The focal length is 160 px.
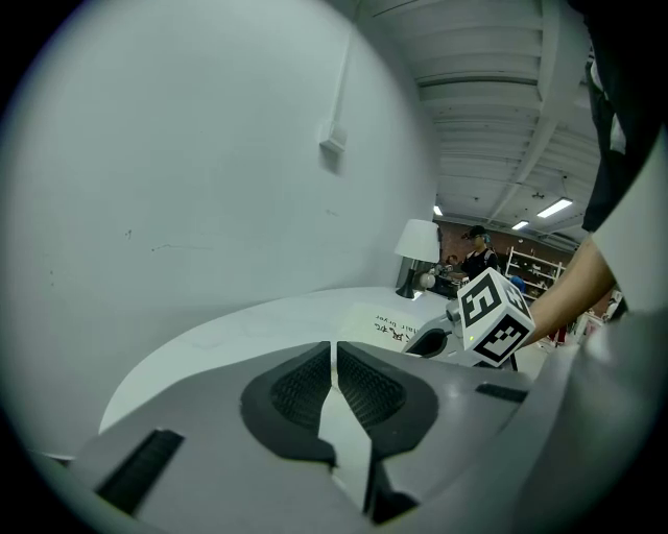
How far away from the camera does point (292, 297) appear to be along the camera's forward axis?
531 mm

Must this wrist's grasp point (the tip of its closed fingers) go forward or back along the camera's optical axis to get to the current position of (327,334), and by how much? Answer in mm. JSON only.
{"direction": "forward", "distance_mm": 262}

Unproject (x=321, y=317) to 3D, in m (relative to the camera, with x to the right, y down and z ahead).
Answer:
(-0.036, 0.148, 0.442)

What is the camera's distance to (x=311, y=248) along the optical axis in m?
0.549

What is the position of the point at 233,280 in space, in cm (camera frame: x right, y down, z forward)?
(-27.1, 3.6, 37.9)

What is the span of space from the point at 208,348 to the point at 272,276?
0.268m

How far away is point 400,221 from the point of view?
105.2 cm

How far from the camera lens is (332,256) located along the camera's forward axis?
0.638 m

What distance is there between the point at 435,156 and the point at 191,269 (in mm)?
2349

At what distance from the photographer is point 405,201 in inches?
41.21

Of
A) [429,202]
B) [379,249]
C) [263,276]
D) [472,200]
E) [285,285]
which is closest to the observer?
[263,276]

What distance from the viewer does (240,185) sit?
1.080 ft

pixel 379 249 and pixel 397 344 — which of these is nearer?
pixel 397 344

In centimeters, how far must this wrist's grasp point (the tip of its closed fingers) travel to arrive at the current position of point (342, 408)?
18.4

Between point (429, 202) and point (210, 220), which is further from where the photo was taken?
point (429, 202)

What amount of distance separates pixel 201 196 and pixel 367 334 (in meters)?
0.471

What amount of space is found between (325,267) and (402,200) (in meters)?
0.786

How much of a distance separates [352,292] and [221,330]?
0.494 meters

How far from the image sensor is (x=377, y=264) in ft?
3.111

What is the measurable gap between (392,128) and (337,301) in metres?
1.010

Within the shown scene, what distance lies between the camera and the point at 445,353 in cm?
15.8

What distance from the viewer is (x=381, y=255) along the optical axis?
3.144 ft

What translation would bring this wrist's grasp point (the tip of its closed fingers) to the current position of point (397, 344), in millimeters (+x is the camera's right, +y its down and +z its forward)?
(117, 102, 172)

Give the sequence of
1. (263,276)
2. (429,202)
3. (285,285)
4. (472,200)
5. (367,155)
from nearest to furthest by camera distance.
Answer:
(263,276) < (285,285) < (367,155) < (429,202) < (472,200)

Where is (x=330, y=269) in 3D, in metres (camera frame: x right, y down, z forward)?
(-0.016, 0.012, 0.651)

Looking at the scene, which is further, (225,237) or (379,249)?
(379,249)

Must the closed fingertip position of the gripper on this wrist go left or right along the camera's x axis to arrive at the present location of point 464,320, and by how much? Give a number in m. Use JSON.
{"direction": "right", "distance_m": 0.131}
